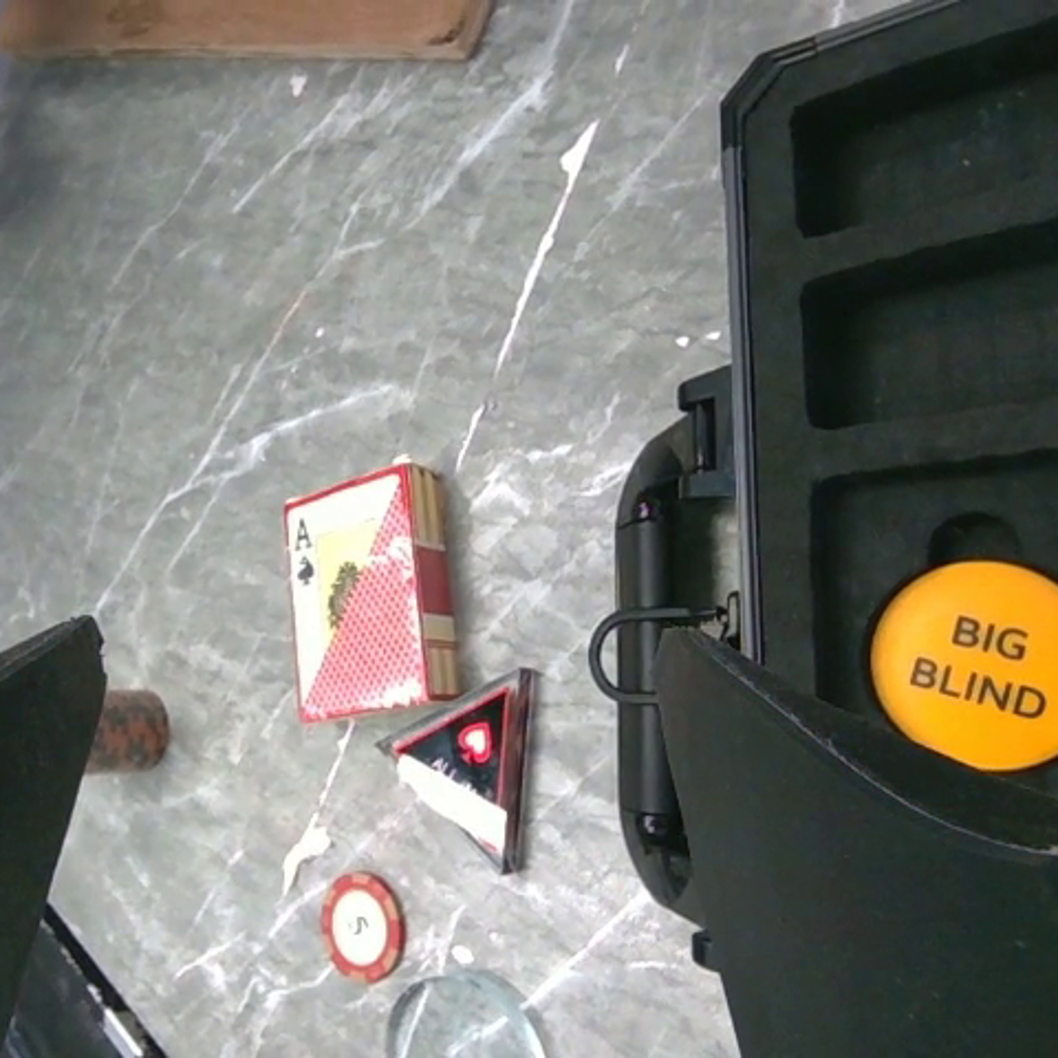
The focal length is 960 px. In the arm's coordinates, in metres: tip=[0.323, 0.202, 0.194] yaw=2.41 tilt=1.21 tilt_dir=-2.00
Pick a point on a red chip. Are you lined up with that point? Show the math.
Red chip: pixel (364, 931)
Spot straight below the gripper: (768, 697)
Error right in the picture: about -0.160 m
Error up in the picture: about -0.082 m
Picture right, in the arm's axes = (cos(yaw), sin(yaw)) = (cos(2.41), sin(2.41)) = (-0.744, 0.668)
Picture up, in the arm's axes = (-sin(yaw), cos(yaw)) = (-0.668, -0.744)
Move = error right * picture right + error up * picture up = -0.160 * (-0.744, 0.668) + (-0.082) * (-0.668, -0.744) = (0.174, -0.046) m
New position = tip + move = (0.323, 0.202) + (0.174, -0.046) = (0.497, 0.156) m
Distance to move = sqrt(0.174^2 + (-0.046)^2) = 0.180 m
Lined up (within 0.02 m)? 0.180 >= 0.02, so no
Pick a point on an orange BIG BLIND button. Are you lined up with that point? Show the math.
Orange BIG BLIND button: pixel (988, 655)
Spot straight below the gripper: (768, 697)
Error right in the picture: about 0.064 m
Error up in the picture: about 0.005 m
Picture right, in the arm's axes = (cos(yaw), sin(yaw)) = (cos(2.41), sin(2.41)) = (-0.744, 0.668)
Picture up, in the arm's axes = (-sin(yaw), cos(yaw)) = (-0.668, -0.744)
Move = error right * picture right + error up * picture up = 0.064 * (-0.744, 0.668) + 0.005 * (-0.668, -0.744) = (-0.051, 0.039) m
New position = tip + move = (0.323, 0.202) + (-0.051, 0.039) = (0.272, 0.241) m
Distance to move = sqrt((-0.051)^2 + 0.039^2) = 0.064 m
Lined up (within 0.02 m)? 0.064 >= 0.02, so no
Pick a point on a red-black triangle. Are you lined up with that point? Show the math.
Red-black triangle: pixel (461, 739)
Spot straight below the gripper: (768, 697)
Error right in the picture: about -0.109 m
Error up in the picture: about -0.010 m
Picture right, in the arm's axes = (cos(yaw), sin(yaw)) = (cos(2.41), sin(2.41)) = (-0.744, 0.668)
Picture up, in the arm's axes = (-sin(yaw), cos(yaw)) = (-0.668, -0.744)
Move = error right * picture right + error up * picture up = -0.109 * (-0.744, 0.668) + (-0.010) * (-0.668, -0.744) = (0.088, -0.065) m
New position = tip + move = (0.323, 0.202) + (0.088, -0.065) = (0.411, 0.137) m
Distance to move = sqrt(0.088^2 + (-0.065)^2) = 0.109 m
Lined up (within 0.02 m)? 0.109 >= 0.02, so no
